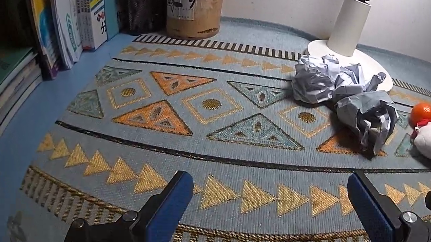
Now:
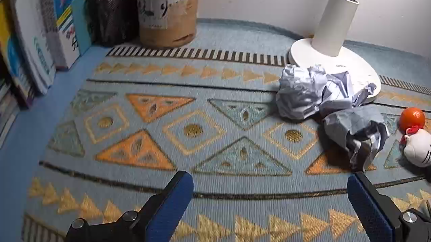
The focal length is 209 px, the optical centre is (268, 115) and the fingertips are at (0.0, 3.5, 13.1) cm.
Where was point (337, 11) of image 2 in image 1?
[351, 12]
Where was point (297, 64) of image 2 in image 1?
[312, 55]
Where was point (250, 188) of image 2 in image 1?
[262, 157]
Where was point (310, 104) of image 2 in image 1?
[323, 89]
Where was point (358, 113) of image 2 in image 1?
[368, 95]
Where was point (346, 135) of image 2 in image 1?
[356, 113]
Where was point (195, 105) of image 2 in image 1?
[215, 84]
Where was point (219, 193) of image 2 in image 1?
[230, 158]
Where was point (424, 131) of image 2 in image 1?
out of view
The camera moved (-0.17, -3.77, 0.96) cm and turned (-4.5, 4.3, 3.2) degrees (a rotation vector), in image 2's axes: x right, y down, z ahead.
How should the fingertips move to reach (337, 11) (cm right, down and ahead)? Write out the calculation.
In image 1: (351, 12)
Lens distortion: too large to triangulate
Depth ≈ 26.6 cm
Right of the camera ≈ 10.1 cm
Down from the camera ≈ -15.3 cm
From the fingertips = (right, down, depth) - fingertips = (10.1, -15.3, 26.6) - (0.0, 3.5, 13.1) = (10.1, -18.8, 13.5) cm
Between the fingers? no
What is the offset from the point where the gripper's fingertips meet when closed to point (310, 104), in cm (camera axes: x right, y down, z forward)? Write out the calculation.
In image 1: (323, 89)
Lens distortion: small
With the camera's turn undone = (323, 89) rotated by (4.5, -4.3, -3.2) degrees = (305, 70)
Parallax in y = 70 - 104 = -34 px
Pixels from centre = 70 - 115 = -45 px
Depth = (focal length · move down - pixels from centre · move ahead) / parallax = (209 · (-3.77) - (-45) · 0.96) / (-34) = (-787.93 - (-43.2)) / (-34) = -744.73 / (-34) = 21.9 cm
Right of the camera = (x - centre x) · depth / focal length = (310 - 268) · 21.9 / 209 = 4.4 cm
Down from the camera = (y - centre y) · depth / focal length = (104 - 115) · 21.9 / 209 = -1.2 cm
From the fingertips = (right, down, depth) - fingertips = (4.4, -1.2, 21.9) - (0.0, 3.5, 13.1) = (4.4, -4.7, 8.8) cm
Between the fingers? no
